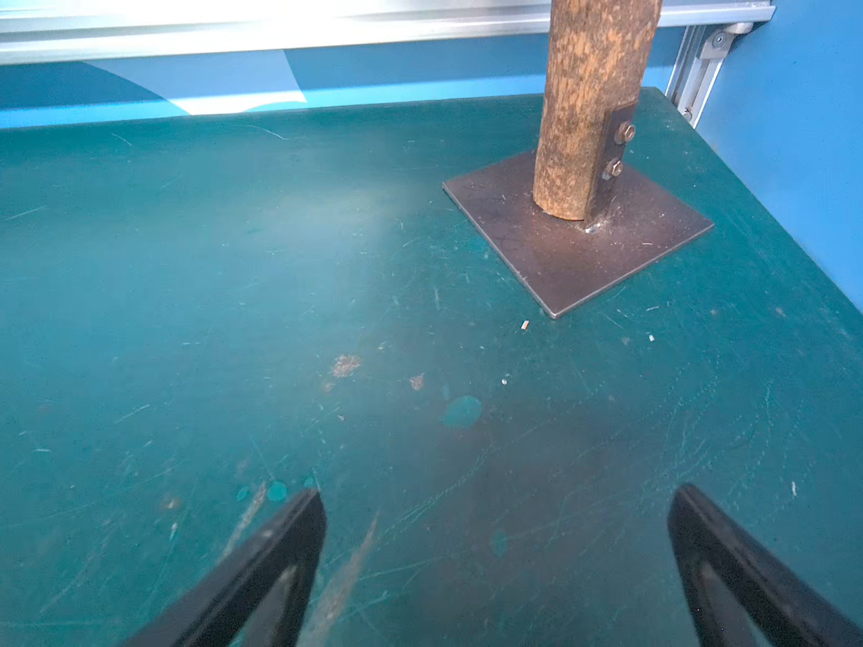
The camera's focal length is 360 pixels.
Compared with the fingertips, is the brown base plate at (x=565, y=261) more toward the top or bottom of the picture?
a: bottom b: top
b
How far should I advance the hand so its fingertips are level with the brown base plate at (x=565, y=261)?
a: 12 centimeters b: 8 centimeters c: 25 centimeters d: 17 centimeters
d
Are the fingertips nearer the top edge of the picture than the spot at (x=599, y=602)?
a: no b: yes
b
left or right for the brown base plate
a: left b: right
b
